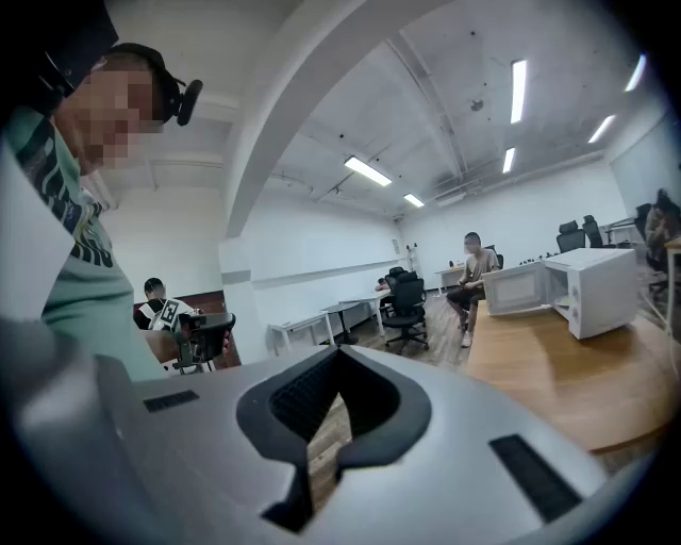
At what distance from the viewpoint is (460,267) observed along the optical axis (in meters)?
4.375

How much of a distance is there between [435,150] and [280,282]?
14.077 ft

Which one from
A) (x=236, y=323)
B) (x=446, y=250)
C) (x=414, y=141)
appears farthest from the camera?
(x=446, y=250)

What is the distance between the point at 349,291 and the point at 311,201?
7.324ft

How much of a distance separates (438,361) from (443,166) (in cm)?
450.5

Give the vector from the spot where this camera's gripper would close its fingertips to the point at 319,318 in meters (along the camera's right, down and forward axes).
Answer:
(-0.349, 0.717, 2.327)

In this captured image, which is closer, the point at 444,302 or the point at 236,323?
the point at 236,323

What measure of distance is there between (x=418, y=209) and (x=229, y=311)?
6439 millimetres

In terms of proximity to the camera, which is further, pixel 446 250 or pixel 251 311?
pixel 446 250

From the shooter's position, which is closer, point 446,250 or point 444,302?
point 444,302

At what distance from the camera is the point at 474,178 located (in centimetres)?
355.8

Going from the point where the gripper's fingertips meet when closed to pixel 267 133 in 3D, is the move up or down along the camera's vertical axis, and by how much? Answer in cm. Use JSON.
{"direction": "up", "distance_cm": 89.7}

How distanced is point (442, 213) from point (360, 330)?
4792 mm

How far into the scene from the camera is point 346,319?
3.459 meters

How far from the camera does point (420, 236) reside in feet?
18.470

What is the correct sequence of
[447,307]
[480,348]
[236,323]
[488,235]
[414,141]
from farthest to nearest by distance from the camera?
[488,235] > [447,307] > [414,141] > [236,323] > [480,348]

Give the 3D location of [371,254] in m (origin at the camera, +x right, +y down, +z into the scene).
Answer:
(0.843, -0.422, 4.542)

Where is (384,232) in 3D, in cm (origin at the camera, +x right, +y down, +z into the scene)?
(144.3, -127.0, 532.1)

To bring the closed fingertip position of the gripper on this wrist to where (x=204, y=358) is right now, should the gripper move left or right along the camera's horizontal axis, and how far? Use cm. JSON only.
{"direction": "left", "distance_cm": 30.9}

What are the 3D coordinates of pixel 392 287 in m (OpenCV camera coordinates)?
(0.982, 0.363, 3.088)

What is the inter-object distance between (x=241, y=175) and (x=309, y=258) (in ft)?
7.066

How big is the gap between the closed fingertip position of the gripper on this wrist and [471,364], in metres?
0.645

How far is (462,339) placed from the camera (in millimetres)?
1807

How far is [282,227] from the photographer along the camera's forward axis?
2864mm

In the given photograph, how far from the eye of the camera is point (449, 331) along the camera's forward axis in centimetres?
214.9

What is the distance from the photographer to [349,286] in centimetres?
373.4

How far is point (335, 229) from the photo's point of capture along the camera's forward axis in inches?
148.53
